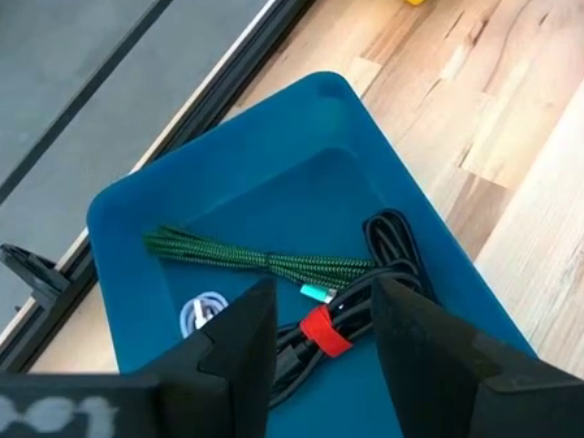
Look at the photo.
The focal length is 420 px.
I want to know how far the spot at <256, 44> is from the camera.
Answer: 35.5 centimetres.
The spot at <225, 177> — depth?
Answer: 30.2 centimetres.
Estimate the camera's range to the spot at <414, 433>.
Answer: 8.0 centimetres.
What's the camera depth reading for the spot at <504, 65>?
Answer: 30.5 centimetres.
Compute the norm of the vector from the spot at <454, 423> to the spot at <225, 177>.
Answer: 25.6 centimetres.
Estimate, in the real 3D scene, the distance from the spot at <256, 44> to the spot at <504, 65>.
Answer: 19.3 centimetres.
